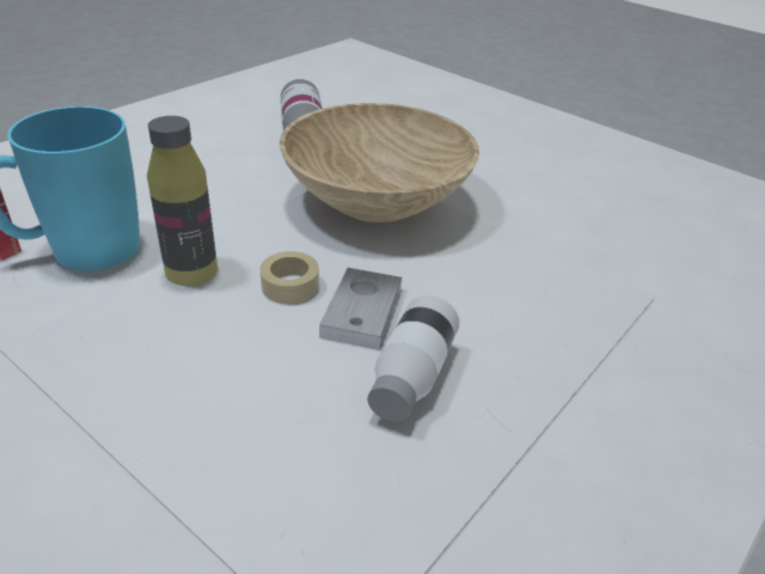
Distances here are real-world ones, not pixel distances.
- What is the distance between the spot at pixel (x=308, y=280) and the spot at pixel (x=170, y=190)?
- Roughly 12.7 cm
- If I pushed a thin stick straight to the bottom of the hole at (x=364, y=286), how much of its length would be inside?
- Roughly 0.4 cm
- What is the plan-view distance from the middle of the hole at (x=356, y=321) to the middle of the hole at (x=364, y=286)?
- Roughly 4.5 cm
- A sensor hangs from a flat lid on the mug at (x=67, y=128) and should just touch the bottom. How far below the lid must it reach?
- Roughly 11.1 cm
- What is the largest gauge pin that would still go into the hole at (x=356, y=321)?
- Roughly 1.0 cm
